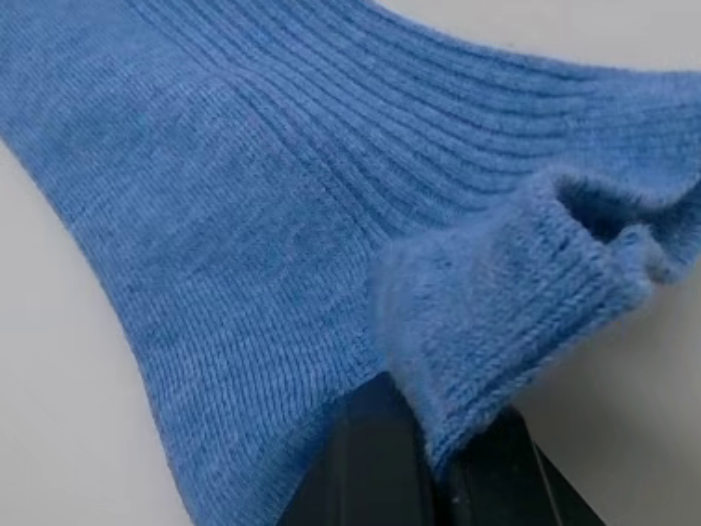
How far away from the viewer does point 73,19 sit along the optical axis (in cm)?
16.0

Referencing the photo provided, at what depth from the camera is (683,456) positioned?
94mm

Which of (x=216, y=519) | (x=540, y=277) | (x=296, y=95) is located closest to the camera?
(x=540, y=277)

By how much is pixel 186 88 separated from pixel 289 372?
0.202 feet

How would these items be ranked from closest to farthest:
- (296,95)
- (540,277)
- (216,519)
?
(540,277) < (216,519) < (296,95)

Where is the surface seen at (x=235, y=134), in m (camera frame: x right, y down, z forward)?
(-0.019, -0.021, 0.124)

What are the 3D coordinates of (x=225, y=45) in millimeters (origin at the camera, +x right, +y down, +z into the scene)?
(-24, -41, 142)

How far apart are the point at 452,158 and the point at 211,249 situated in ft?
0.132

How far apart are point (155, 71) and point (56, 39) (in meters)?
0.032

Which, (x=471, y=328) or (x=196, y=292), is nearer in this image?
(x=471, y=328)

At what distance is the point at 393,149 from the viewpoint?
11.4 centimetres

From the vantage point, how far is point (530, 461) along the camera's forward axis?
66 millimetres

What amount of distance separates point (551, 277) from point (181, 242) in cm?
6.8

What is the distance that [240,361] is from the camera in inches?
4.11

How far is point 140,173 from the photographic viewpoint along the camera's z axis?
0.129 meters

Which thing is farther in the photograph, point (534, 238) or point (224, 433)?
point (224, 433)

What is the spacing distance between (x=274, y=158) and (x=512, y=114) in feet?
0.124

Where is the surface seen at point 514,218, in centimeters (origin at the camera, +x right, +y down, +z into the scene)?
(1.7, -0.5, 7.6)

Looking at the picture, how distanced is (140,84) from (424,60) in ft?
0.179

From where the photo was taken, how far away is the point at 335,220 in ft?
0.364

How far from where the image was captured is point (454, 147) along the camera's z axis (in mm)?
111

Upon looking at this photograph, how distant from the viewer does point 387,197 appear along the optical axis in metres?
0.110

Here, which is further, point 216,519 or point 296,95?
point 296,95
